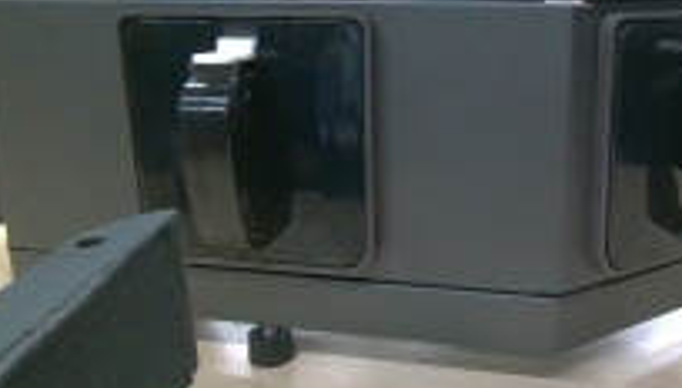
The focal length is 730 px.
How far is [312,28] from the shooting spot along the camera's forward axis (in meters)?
0.182

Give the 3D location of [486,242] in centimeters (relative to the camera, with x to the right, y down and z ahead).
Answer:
(3.7, 1.2, 18.1)

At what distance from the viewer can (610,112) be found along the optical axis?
16.5 centimetres

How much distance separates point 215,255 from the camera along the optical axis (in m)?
0.214

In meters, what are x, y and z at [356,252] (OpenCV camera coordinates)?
(0.005, 0.015, 0.195)

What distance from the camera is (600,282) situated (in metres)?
0.183

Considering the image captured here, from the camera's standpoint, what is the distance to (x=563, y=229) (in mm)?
172

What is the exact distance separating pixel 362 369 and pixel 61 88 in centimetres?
11.7

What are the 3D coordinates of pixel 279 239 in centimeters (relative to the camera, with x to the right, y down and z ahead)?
(-1.6, 1.2, 20.3)

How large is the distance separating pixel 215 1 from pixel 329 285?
80mm

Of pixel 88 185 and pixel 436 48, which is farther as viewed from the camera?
pixel 88 185

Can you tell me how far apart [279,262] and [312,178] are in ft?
0.090

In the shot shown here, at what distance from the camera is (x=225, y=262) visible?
21.3 centimetres

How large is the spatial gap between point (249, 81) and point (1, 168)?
4.04 inches

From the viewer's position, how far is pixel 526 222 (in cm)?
17.5

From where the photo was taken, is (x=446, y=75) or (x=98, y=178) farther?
(x=98, y=178)

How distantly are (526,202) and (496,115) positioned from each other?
0.023m

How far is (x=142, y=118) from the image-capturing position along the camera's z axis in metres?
0.213

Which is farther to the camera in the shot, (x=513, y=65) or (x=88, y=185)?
(x=88, y=185)

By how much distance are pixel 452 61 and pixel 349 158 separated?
0.037m

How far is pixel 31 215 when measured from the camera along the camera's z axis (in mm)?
243
